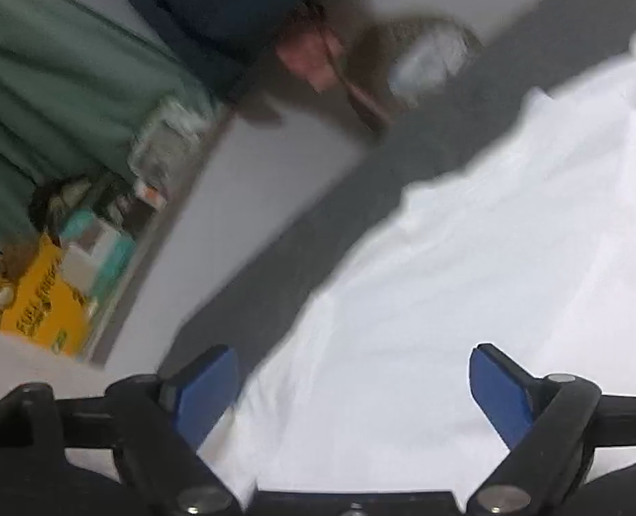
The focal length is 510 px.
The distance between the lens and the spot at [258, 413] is 51 cm.
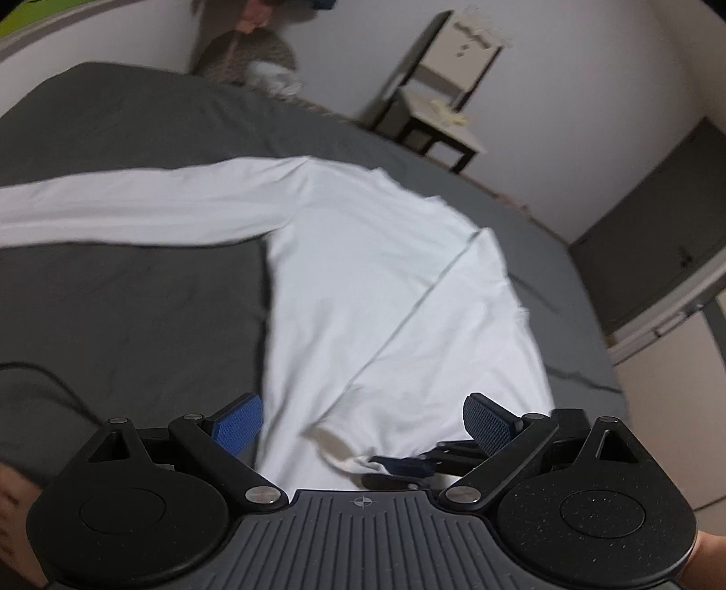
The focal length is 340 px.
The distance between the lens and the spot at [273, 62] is 144 cm.
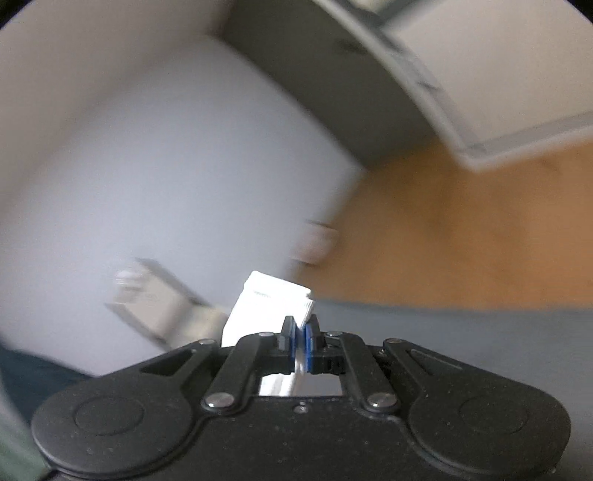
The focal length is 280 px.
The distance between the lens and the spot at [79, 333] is 124 cm.
